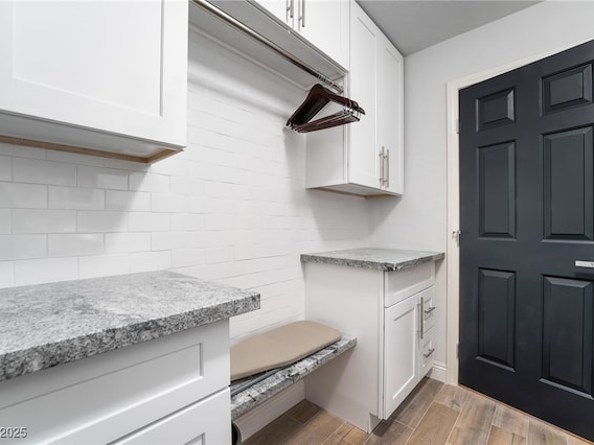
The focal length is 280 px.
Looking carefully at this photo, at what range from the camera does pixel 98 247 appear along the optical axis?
105cm

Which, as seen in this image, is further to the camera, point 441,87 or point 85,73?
point 441,87

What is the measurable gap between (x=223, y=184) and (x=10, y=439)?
1.08m

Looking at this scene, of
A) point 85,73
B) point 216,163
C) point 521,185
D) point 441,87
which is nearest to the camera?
point 85,73

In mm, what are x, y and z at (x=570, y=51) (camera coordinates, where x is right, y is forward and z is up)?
(1497, 1499, 935)

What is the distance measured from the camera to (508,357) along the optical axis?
1705mm

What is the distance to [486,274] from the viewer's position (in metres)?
1.81

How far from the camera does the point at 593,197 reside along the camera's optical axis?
55.9 inches

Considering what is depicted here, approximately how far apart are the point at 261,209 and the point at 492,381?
1822 mm

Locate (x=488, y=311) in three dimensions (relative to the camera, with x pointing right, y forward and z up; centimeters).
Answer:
(125, 180, -58)

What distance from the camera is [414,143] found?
2172mm

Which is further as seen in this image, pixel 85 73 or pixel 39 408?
pixel 85 73

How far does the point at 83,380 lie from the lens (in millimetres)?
587

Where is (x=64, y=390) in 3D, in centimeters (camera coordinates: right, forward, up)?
(-47, 57, -34)

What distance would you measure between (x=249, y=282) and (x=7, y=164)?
3.40 feet

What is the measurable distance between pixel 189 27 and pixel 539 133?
195 cm

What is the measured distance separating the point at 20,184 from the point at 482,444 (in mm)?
2282

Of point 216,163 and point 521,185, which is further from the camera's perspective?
point 521,185

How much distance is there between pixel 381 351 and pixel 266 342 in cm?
61

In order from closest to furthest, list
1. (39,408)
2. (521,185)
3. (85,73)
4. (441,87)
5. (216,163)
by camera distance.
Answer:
1. (39,408)
2. (85,73)
3. (216,163)
4. (521,185)
5. (441,87)

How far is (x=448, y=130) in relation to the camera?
1.98m

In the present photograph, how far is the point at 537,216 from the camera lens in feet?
5.25

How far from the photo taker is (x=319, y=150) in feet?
5.77
